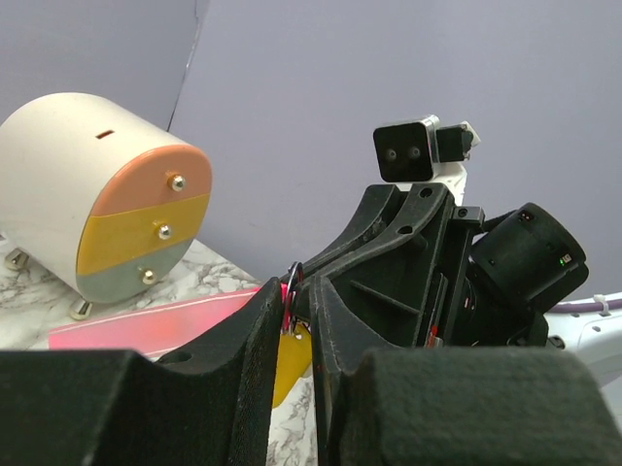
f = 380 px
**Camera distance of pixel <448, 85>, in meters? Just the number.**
0.624

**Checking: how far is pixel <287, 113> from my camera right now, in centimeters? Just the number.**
72.6

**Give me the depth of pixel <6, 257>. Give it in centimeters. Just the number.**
51.6

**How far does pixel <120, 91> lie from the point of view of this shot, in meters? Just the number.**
0.660

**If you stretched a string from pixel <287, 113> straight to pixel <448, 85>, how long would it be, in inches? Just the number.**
11.5

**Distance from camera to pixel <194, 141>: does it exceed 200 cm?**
no

